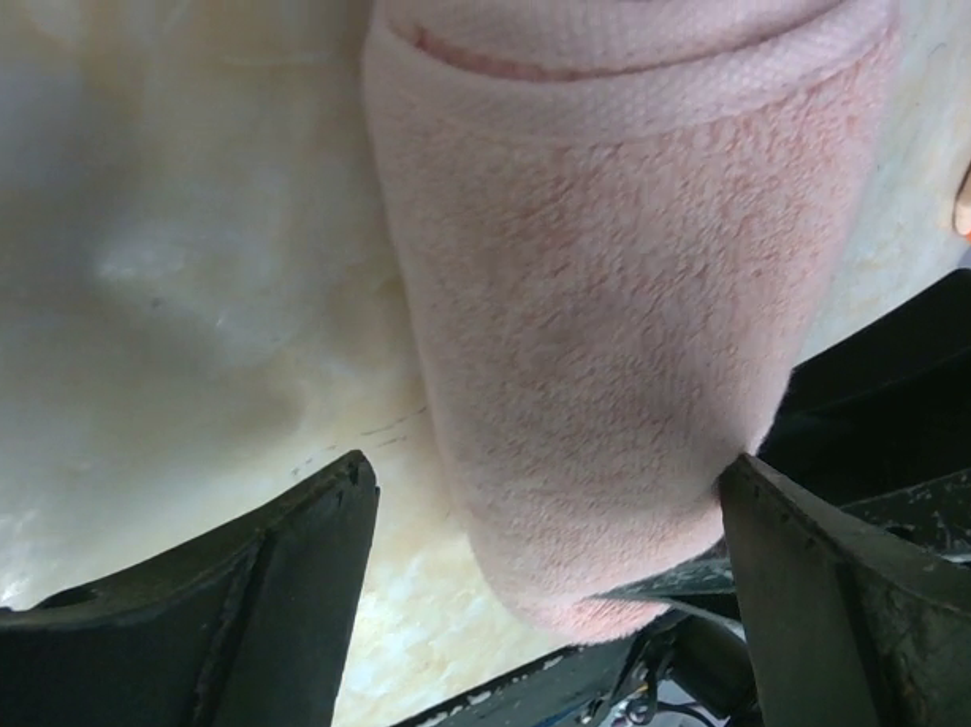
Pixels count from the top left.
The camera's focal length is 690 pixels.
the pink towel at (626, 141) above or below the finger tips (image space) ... above
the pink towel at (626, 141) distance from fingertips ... 8 centimetres
